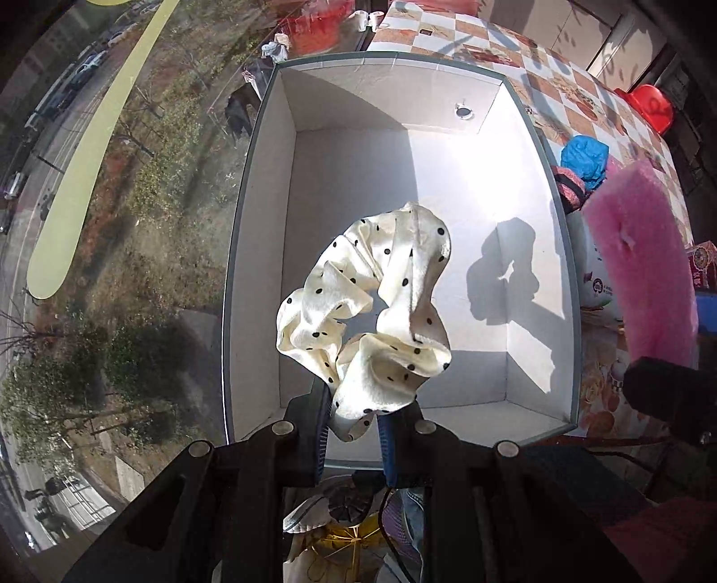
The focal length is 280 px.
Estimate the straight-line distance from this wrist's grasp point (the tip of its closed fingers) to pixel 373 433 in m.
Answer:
0.050

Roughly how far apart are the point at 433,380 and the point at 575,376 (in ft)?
0.382

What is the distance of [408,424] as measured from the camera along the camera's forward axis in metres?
0.081

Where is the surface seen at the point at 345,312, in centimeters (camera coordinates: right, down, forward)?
(-0.2, 0.2, 9.6)

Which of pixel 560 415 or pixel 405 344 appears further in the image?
pixel 560 415

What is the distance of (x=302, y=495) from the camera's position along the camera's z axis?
26.83 inches

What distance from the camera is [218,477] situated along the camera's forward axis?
6.1cm

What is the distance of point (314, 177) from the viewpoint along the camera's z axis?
241 millimetres

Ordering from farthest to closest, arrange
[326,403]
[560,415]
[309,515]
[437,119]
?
[309,515], [437,119], [560,415], [326,403]

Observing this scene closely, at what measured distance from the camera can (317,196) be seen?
239 millimetres

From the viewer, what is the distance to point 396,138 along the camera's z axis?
24.3 cm

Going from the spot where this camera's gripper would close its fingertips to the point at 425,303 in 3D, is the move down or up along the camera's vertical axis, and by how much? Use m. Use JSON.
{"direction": "up", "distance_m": 0.035}

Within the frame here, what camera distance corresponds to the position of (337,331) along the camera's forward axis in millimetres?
98

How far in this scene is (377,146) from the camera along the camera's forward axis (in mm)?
243

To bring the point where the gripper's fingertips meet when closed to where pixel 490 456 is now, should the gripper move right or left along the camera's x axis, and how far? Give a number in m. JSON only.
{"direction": "right", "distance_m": 0.041}

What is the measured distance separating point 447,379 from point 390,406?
0.154 metres

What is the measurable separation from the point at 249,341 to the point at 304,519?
54.9cm

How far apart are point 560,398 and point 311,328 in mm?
160

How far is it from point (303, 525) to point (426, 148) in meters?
0.705

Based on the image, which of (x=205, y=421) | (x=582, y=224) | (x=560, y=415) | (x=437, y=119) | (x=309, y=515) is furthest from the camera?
(x=205, y=421)

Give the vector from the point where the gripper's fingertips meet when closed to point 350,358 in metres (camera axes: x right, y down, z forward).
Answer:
(0.000, -0.017, -0.038)

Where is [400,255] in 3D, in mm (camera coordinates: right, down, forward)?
(16, -16, 86)

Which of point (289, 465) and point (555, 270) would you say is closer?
point (289, 465)

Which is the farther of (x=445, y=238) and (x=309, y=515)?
(x=309, y=515)

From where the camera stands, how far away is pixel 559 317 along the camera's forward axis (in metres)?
0.141

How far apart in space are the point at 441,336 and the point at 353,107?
0.244 metres

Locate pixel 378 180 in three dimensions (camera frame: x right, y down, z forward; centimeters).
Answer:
(2.5, -11.7, 23.8)
